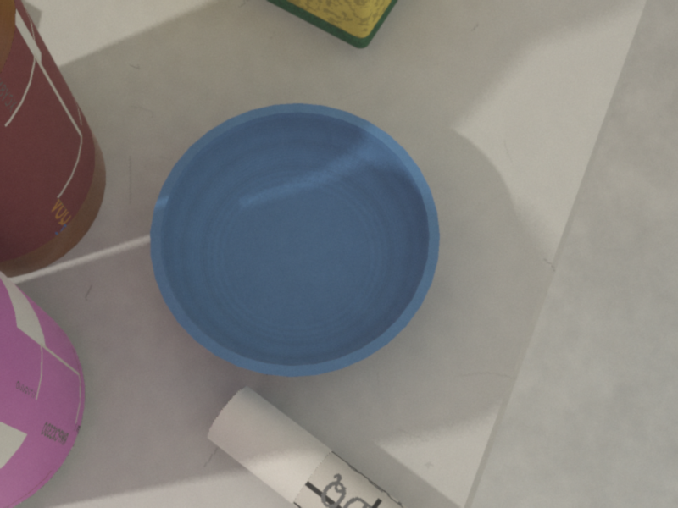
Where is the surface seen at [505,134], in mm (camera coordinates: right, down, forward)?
(54, -39, 318)

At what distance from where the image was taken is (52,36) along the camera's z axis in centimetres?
32.9

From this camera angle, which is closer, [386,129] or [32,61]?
[32,61]

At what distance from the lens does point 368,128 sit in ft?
0.960

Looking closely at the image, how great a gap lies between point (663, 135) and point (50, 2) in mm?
1131

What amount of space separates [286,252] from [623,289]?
3.385 ft

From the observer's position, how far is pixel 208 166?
297 mm

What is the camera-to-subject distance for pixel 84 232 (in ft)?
1.002

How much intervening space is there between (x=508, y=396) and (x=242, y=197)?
0.331ft

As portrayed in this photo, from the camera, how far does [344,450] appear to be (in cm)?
28.6

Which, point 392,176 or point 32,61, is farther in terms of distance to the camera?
point 392,176

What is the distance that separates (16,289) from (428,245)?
0.112m

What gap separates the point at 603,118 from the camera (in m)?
0.320

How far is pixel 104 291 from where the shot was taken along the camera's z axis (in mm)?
301

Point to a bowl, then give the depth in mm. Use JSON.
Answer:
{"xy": [294, 240], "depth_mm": 302}

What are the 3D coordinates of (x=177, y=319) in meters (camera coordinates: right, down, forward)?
(-0.045, 0.018, 0.274)

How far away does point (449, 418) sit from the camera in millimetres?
289

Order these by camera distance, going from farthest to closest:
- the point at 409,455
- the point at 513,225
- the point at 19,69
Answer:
1. the point at 513,225
2. the point at 409,455
3. the point at 19,69
